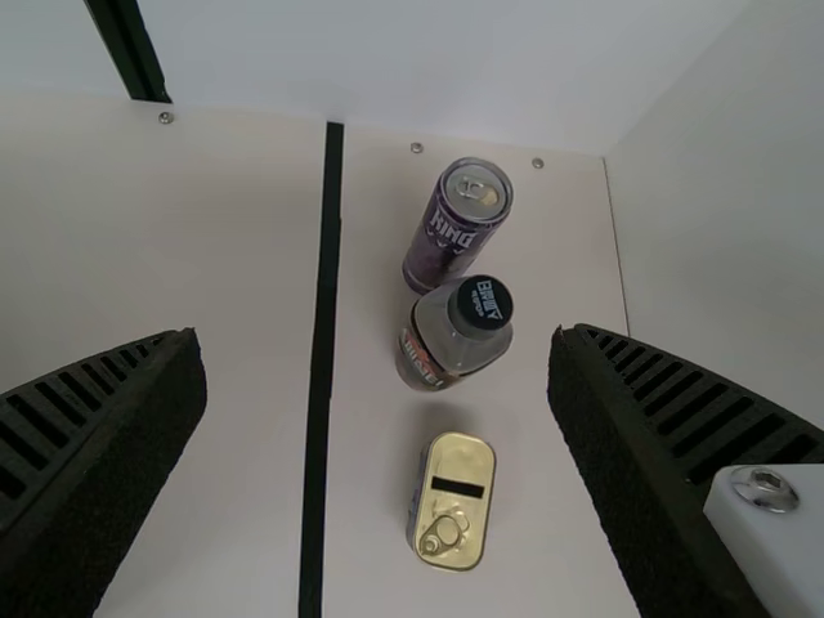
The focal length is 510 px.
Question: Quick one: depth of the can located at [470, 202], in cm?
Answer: 36.3 cm.

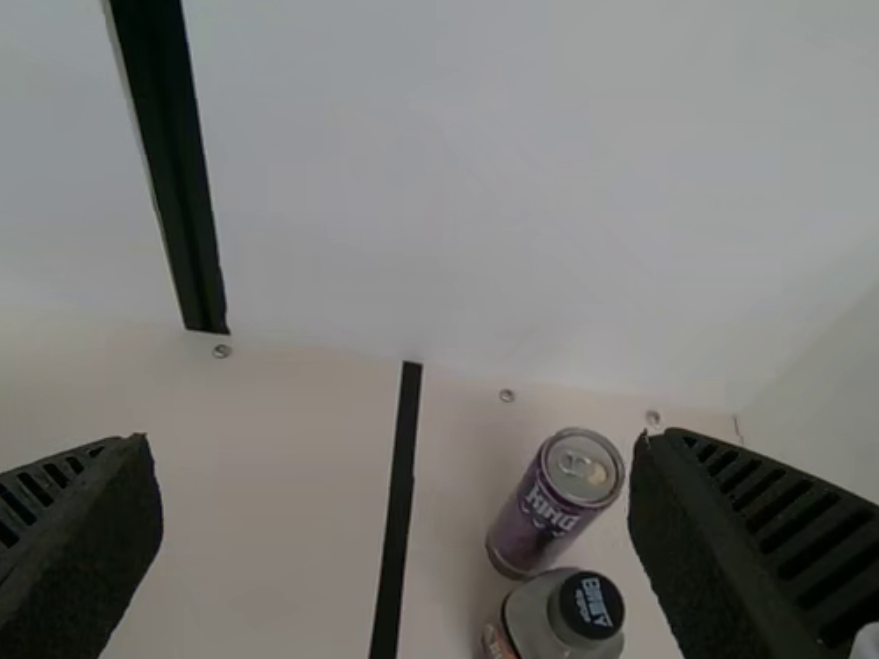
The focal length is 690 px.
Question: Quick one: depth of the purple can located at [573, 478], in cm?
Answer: 42.8 cm.

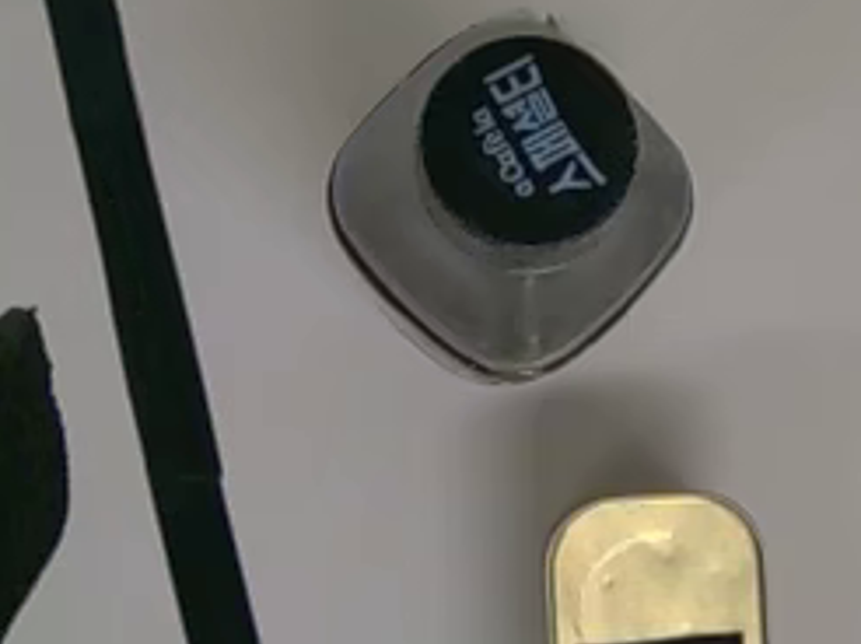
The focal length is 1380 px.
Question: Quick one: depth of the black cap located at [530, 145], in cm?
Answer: 24.1 cm.

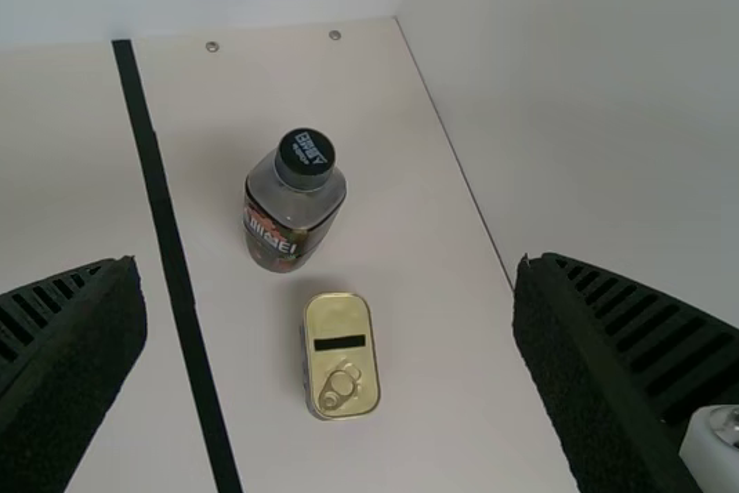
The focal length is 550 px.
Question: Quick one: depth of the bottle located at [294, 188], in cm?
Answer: 37.2 cm.

